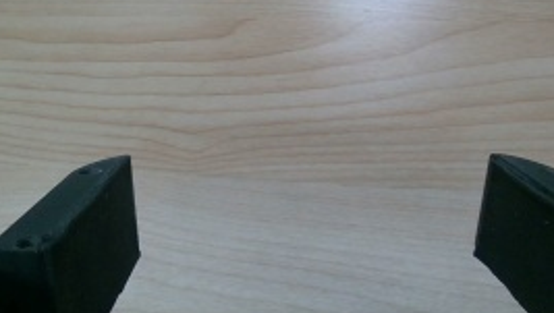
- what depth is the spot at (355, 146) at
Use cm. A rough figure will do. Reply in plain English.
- 16 centimeters from the camera.
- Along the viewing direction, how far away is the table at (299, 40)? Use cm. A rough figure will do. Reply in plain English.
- Depth: 20 centimeters.
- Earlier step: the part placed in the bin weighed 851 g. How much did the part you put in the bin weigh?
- It weighed 851 g
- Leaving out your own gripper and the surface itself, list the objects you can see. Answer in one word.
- None
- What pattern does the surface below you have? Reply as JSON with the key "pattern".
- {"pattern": "wood grain"}
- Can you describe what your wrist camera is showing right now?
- I see a pale surface with wood grain filling the view, with a soft patch of glare near the top. Two dark gripper fingers come in at the lower left and right, and there's nothing between them.
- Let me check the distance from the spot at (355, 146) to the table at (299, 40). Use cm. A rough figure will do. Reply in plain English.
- Around 6 centimeters, point to point.
